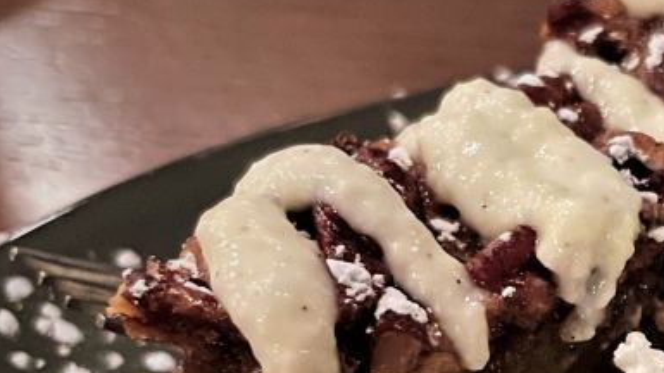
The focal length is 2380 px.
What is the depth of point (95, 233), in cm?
29.0
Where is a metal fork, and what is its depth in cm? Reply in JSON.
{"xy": [71, 277], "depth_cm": 27.7}
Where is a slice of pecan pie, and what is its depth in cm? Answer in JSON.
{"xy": [601, 220], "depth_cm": 23.0}
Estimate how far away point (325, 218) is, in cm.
22.9
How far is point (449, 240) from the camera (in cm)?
23.1
